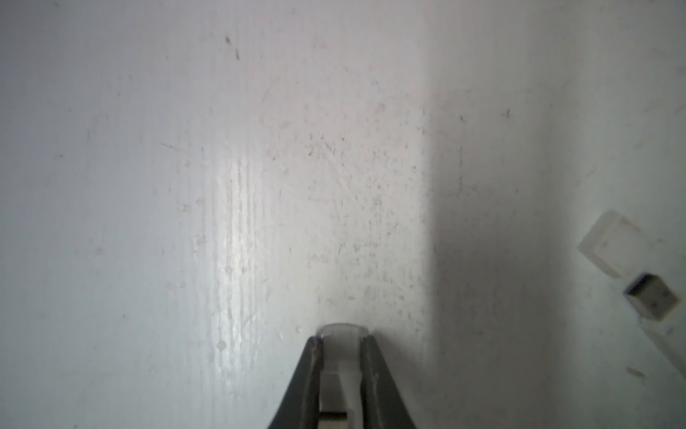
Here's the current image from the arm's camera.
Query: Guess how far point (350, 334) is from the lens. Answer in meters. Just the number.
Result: 0.098
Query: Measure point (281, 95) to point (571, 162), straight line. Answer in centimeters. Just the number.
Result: 12.0
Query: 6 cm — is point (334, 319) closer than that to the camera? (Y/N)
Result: N
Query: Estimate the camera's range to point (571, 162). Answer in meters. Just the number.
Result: 0.098
